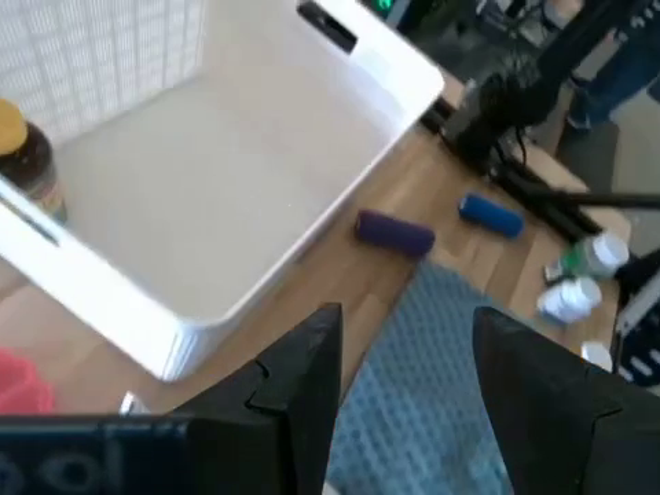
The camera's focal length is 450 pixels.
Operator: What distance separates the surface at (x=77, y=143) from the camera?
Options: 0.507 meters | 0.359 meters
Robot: 0.507 meters
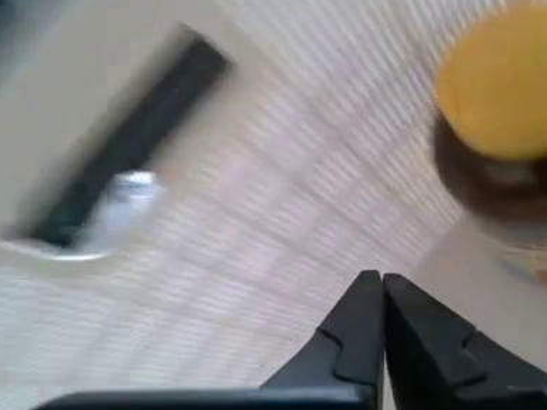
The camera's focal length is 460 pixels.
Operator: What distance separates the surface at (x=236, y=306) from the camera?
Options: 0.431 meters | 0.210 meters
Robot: 0.210 meters
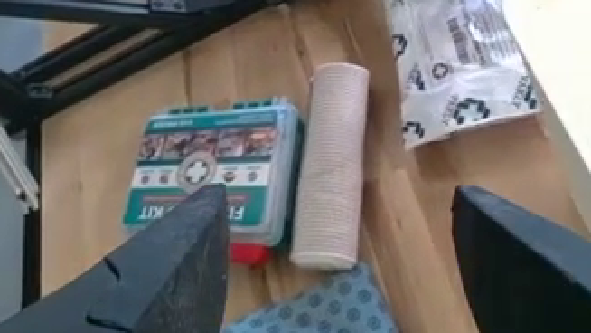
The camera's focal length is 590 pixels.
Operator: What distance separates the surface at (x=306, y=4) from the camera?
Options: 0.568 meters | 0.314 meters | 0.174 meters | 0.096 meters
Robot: 0.568 meters
